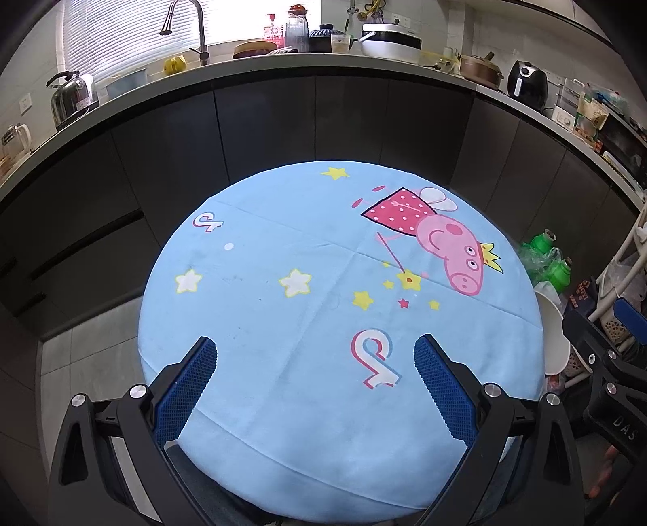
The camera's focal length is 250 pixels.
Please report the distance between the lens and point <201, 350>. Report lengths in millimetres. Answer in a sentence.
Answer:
In camera coordinates, point <201, 350> has a depth of 98 millimetres.
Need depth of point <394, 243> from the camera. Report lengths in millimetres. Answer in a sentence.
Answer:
In this image, the depth of point <394, 243> is roughly 325 millimetres.
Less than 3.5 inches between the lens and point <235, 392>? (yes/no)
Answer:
No
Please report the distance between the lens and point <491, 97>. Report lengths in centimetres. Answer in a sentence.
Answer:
Seen from the camera, point <491, 97> lies at a depth of 85.4 centimetres.
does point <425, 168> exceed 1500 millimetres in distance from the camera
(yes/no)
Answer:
No
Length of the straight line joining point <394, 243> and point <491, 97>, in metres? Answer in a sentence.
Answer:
The 3D distance between point <394, 243> and point <491, 97> comes to 1.368 metres.
